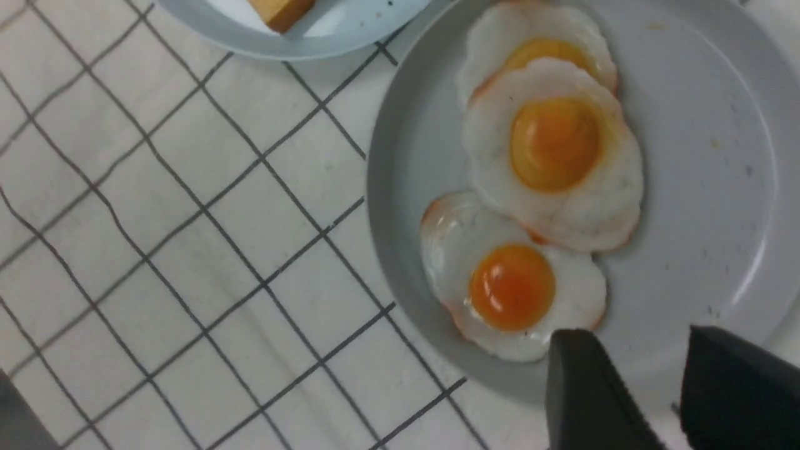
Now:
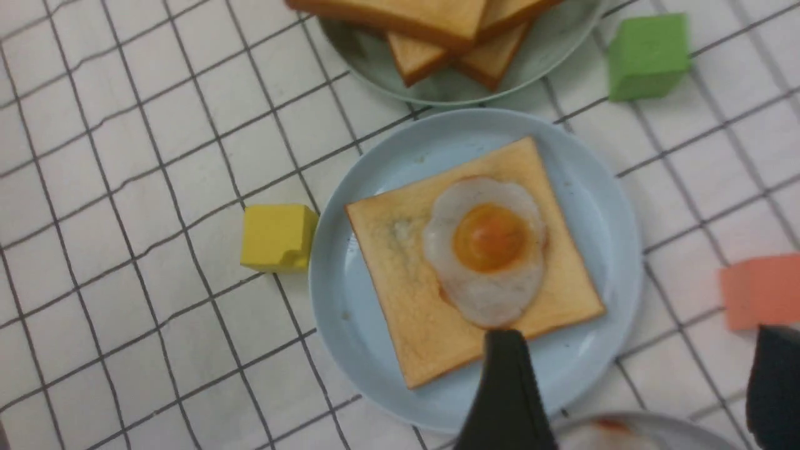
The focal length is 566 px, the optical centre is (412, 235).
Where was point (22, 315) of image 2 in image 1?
out of view
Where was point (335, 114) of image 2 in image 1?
out of view
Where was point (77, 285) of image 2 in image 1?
out of view
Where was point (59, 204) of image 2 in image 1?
out of view
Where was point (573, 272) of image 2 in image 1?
out of view
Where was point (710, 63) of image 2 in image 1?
out of view
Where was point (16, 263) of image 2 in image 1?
out of view
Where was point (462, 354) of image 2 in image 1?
out of view
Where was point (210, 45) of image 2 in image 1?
out of view
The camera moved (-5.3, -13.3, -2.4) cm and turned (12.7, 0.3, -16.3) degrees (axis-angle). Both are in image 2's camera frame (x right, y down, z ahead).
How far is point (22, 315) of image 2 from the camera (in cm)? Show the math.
Match in image 1: out of view, so can't triangulate
Estimated depth ≈ 36.7 cm
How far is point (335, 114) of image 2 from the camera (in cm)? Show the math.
Match in image 1: out of view, so can't triangulate
Estimated depth ≈ 36.6 cm
